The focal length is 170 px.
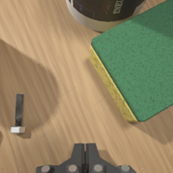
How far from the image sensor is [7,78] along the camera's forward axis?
137 mm

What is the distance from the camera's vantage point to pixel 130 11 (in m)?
0.127

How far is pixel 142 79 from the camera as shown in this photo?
0.106 m

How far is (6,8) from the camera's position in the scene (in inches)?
5.88

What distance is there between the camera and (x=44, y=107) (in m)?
0.133
